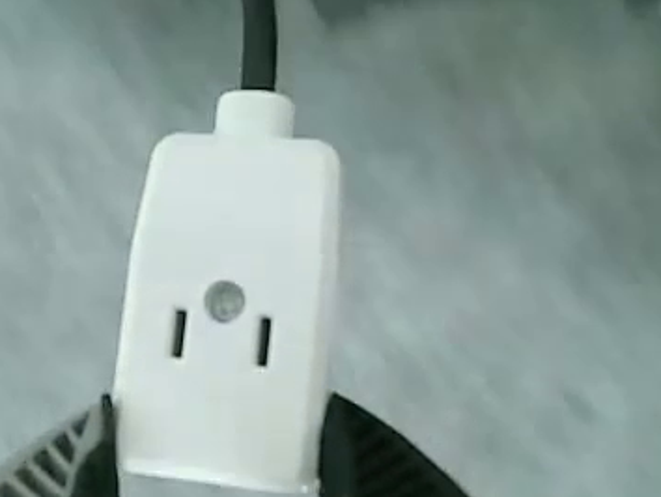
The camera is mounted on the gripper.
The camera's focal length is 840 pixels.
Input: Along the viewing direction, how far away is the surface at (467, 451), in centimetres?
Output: 23.9 centimetres
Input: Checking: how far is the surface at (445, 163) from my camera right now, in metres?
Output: 0.220 metres
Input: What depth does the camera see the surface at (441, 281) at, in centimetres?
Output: 22.8 centimetres
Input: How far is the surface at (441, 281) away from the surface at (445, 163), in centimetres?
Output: 3.1 centimetres
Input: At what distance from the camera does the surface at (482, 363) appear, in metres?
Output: 0.232 metres
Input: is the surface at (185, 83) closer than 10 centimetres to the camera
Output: no
